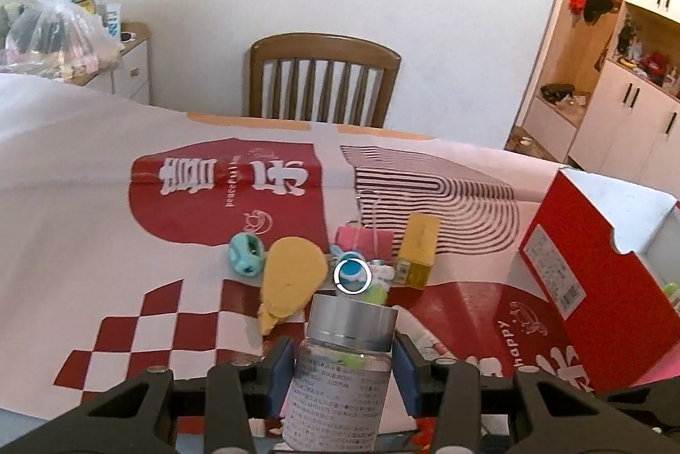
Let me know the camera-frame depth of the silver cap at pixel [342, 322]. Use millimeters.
143
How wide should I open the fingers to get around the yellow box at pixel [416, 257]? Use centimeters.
3.0
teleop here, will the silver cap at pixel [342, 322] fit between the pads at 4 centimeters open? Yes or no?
yes
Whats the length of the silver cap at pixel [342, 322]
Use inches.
1.3
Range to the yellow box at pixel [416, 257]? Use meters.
0.315
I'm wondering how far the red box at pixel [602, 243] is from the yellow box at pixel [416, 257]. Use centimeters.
16.9
